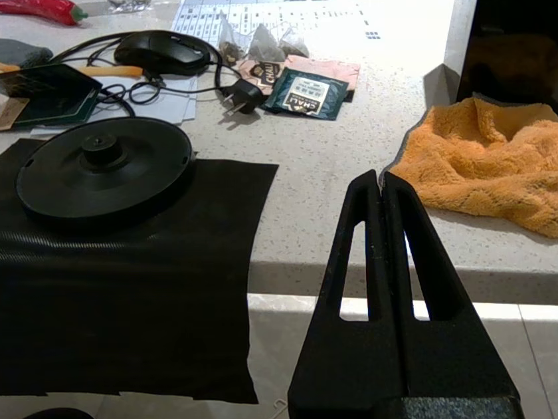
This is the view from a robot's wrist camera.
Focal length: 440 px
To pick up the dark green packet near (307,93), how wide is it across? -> 0.074 meters
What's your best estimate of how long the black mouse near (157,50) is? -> 0.105 meters
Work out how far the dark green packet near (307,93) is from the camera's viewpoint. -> 0.468 meters
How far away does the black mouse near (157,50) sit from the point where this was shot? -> 0.502 meters
